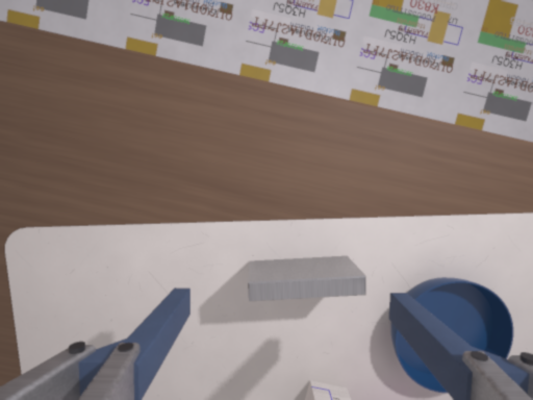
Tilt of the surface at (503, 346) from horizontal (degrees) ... 81
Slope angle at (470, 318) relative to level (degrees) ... 0
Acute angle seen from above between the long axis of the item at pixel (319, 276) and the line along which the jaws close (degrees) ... 4
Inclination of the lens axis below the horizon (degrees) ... 83
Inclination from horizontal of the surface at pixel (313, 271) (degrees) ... 90
